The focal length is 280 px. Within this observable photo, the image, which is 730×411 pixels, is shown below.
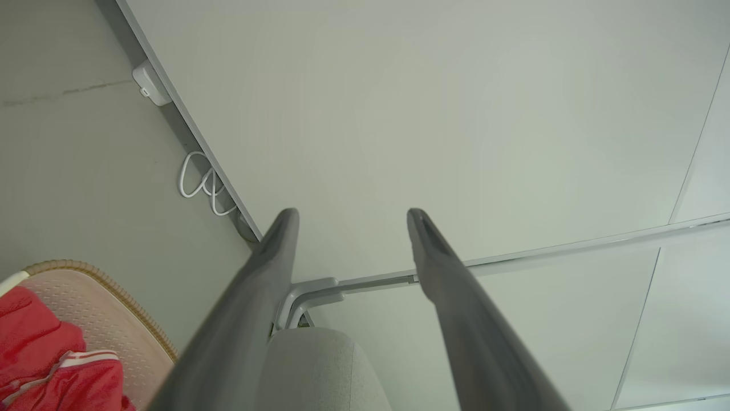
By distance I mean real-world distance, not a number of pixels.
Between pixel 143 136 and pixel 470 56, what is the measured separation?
73.2cm

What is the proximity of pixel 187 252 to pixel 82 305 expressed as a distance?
30.9cm

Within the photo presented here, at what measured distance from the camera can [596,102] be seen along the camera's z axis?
1.987 feet

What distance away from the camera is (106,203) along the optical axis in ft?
1.65

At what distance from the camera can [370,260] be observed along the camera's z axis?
88.6 centimetres

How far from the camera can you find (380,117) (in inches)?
25.37

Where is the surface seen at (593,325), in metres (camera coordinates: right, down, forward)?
(0.839, 0.476, 0.987)

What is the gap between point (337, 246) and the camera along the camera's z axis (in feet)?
2.82

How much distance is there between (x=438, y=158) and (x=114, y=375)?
709mm

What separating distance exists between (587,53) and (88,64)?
1004 mm

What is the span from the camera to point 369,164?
0.71 meters

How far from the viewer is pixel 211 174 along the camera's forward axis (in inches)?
31.37

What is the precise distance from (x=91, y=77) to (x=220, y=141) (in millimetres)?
263

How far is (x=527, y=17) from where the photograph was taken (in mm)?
529

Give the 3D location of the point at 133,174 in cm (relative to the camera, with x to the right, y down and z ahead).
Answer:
(-48.5, -4.4, 56.6)

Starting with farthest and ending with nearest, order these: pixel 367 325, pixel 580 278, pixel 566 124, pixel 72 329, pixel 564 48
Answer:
pixel 367 325
pixel 580 278
pixel 566 124
pixel 564 48
pixel 72 329

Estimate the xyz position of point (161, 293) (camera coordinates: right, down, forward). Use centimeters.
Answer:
(-42.9, 20.5, 57.1)

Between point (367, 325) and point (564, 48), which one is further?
point (367, 325)

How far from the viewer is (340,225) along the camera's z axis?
0.82 metres

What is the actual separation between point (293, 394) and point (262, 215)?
45.6 cm

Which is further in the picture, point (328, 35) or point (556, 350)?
point (556, 350)

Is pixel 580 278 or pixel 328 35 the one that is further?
pixel 580 278

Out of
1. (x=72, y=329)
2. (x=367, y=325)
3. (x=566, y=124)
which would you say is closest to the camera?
(x=72, y=329)
